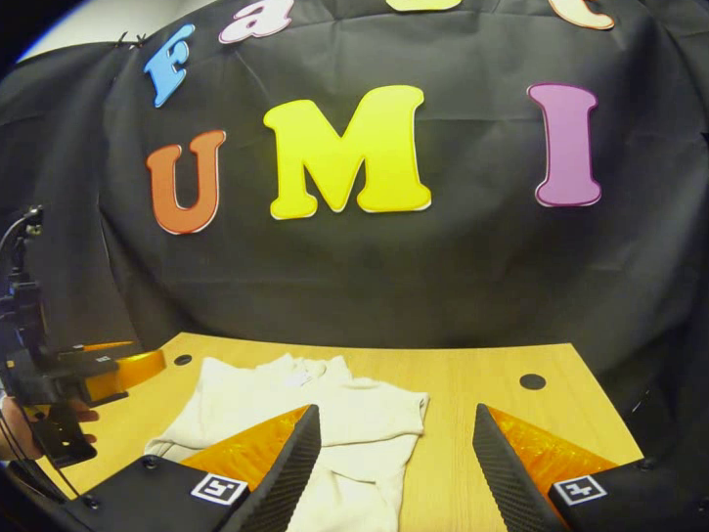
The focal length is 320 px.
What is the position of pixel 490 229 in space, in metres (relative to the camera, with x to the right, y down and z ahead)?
(0.276, -0.089, 0.594)

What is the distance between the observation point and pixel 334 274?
71.0 cm

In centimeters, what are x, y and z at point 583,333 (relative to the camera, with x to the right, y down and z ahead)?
(54.7, 18.2, 59.1)

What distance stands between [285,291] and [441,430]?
1.654ft

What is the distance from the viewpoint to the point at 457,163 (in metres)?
0.579

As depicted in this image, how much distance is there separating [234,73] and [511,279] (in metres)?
0.918

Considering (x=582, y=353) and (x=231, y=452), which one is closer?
(x=231, y=452)

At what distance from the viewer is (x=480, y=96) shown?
0.528 metres

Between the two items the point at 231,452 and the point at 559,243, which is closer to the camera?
the point at 231,452

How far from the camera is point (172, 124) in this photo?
730mm

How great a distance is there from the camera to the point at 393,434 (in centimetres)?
41.3

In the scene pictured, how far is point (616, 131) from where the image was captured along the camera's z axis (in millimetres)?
448

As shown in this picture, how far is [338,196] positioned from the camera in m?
0.660

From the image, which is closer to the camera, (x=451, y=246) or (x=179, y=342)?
(x=451, y=246)

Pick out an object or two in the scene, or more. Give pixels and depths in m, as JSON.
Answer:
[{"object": "garment", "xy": [363, 416], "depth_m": 0.472}, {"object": "table", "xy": [473, 382], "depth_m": 0.542}]

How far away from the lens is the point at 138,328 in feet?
3.200

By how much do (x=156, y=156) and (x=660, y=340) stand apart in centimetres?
157.2

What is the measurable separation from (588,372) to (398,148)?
26.28 inches
